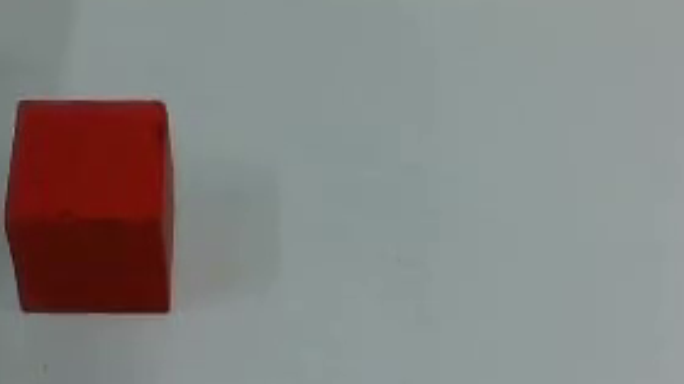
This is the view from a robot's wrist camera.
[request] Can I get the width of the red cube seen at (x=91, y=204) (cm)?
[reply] I'd say 5.0 centimeters.
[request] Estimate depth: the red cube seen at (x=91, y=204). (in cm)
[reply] Roughly 44.7 centimeters.
